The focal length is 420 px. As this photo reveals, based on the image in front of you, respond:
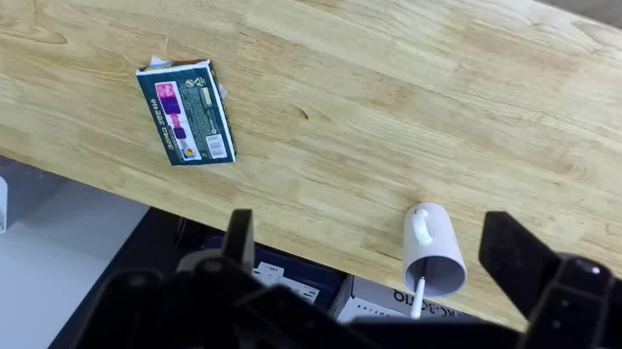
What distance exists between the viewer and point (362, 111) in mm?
608

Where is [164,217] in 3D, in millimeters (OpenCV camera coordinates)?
(-500, 146, 1422)

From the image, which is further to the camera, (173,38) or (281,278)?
(281,278)

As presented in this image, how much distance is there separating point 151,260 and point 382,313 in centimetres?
69.3

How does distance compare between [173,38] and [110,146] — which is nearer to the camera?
[173,38]

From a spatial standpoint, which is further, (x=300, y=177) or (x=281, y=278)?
(x=281, y=278)

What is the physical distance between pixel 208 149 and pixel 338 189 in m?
0.215

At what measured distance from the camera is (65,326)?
1.118 metres

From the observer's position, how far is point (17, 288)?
113.6 cm

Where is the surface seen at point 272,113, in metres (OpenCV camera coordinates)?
(-0.058, -0.090, 0.628)

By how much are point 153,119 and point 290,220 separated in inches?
11.12

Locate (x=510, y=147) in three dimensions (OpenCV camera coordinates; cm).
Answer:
(27.9, -3.8, 61.1)

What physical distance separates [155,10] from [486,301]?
73.1cm

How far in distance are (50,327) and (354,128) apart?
3.358 ft

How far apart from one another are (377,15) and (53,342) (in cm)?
113.4

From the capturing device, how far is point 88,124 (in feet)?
2.236

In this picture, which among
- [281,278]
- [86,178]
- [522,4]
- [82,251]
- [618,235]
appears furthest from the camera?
[82,251]

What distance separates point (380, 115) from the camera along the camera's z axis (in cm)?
60.9

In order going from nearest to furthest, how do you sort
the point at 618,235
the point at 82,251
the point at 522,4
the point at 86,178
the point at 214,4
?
the point at 522,4 < the point at 214,4 < the point at 618,235 < the point at 86,178 < the point at 82,251

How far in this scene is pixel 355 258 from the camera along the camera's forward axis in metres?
0.771

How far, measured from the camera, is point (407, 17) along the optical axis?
1.746 ft

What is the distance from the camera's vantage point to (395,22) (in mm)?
536

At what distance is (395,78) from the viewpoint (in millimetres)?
576
